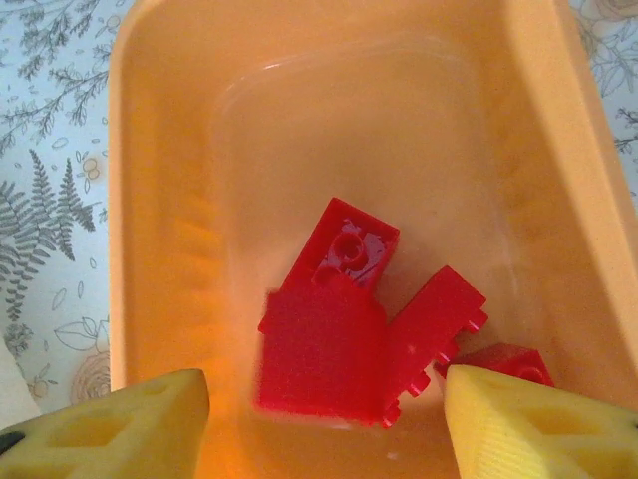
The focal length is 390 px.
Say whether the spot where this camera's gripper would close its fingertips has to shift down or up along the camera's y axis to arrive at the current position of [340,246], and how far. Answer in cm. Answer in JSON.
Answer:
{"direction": "up", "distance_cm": 3.2}

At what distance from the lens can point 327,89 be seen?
0.656 ft

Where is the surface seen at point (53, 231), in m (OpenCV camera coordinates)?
(-0.152, -0.005, 0.217)

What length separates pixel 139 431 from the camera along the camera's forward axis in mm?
63

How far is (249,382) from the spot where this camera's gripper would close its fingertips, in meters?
0.097

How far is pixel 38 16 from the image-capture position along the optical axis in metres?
0.251

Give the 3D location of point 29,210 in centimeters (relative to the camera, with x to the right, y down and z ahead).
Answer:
(-16.9, -1.7, 22.3)

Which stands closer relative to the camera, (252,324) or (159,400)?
(159,400)

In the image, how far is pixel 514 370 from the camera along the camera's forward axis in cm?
12.7

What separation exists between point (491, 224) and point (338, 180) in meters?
0.074

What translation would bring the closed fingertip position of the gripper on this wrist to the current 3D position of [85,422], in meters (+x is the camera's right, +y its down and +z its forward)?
(-0.044, -0.002, -0.023)

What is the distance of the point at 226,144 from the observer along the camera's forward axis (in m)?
0.202

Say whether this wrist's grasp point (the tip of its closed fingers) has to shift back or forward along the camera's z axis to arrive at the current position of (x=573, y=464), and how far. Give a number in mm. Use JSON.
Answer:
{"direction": "back", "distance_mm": 39}

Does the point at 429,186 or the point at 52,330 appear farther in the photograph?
the point at 52,330

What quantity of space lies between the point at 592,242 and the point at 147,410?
130 mm

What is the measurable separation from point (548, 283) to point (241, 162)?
0.492 feet

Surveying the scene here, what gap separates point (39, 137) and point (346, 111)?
0.610ft

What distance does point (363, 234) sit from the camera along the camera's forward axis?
159 mm

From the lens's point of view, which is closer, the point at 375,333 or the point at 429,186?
the point at 375,333

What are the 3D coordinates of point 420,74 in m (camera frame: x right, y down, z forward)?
(0.049, -0.082, 0.193)

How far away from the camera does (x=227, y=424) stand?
0.557 feet

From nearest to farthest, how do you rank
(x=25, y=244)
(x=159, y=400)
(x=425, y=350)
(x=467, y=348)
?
(x=159, y=400)
(x=425, y=350)
(x=467, y=348)
(x=25, y=244)

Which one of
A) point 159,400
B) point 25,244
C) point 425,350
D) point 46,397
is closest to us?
point 159,400

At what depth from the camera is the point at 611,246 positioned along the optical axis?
0.368ft

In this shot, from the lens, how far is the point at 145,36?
15.6cm

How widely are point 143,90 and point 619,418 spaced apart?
0.586 feet

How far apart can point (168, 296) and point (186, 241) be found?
28 millimetres
